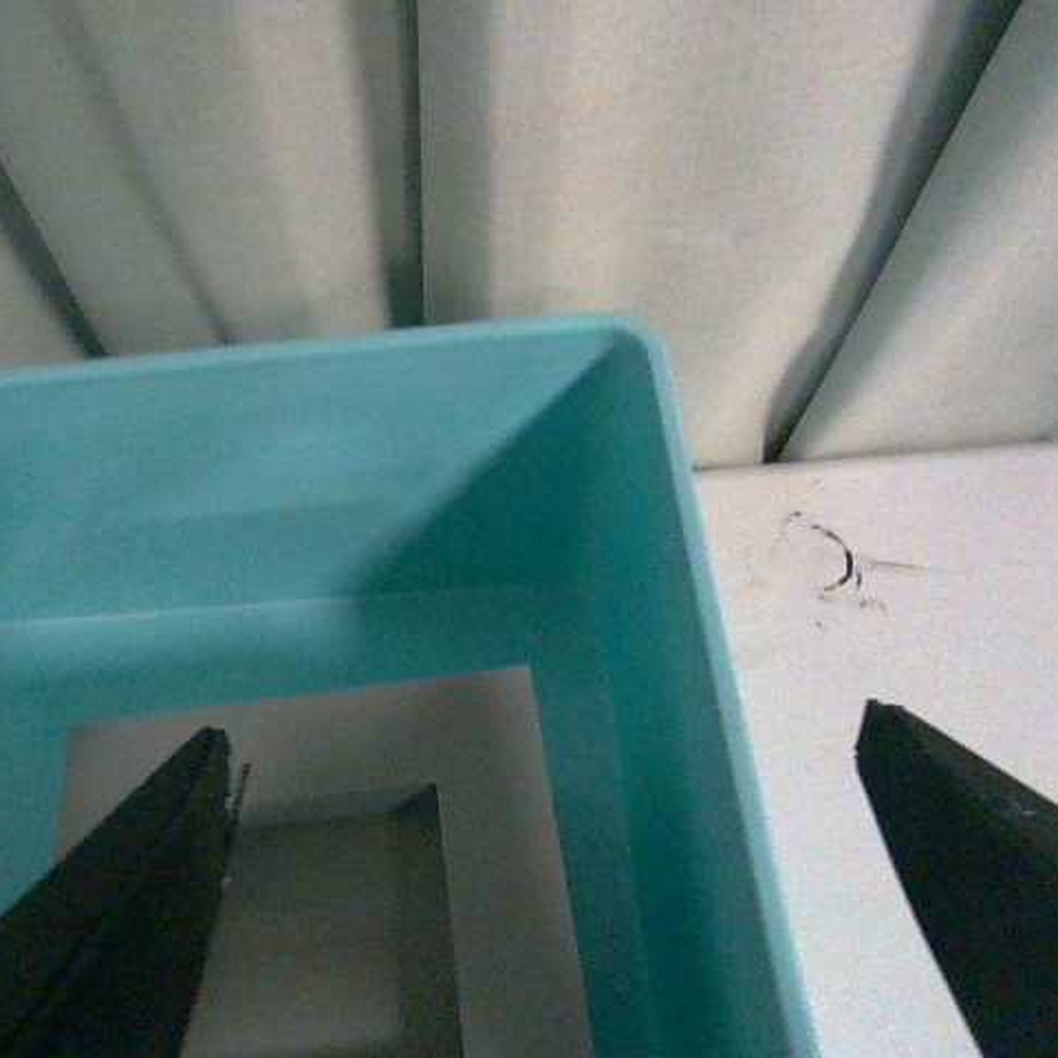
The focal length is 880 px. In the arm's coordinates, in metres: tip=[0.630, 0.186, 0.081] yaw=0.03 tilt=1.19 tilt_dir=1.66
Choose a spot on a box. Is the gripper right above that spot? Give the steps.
Box: pixel (384, 560)
Where the gripper would land: (526, 898)
Gap right in the picture ≈ -0.039 m
Gap up in the picture ≈ 0.113 m
Picture right, in the arm's axes = (cos(yaw), sin(yaw)) = (cos(0.03), sin(0.03)) = (1.000, 0.030)
Picture up, in the arm's axes = (-sin(yaw), cos(yaw)) = (-0.030, 1.000)
Move = gap right * picture right + gap up * picture up = -0.039 * (1.000, 0.030) + 0.113 * (-0.030, 1.000) = (-0.042, 0.112) m
Target = tip + move = (0.630, 0.186) + (-0.042, 0.112) = (0.588, 0.298) m
Length of the move = sqrt((-0.042)^2 + 0.112^2) = 0.120 m
Lined up (within 0.02 m)? 0.120 >= 0.02, so no
